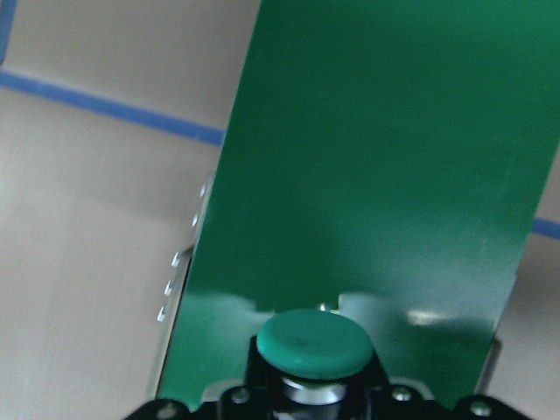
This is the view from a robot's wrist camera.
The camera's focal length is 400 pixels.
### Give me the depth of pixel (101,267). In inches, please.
10.6 inches.

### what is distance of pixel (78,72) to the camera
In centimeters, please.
25.7 centimeters.

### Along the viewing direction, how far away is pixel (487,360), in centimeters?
19.7 centimeters.

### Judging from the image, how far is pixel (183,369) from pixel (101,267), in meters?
0.109 meters.

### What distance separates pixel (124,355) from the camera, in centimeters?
27.3 centimeters.

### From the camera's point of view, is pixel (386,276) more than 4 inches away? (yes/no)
Yes.

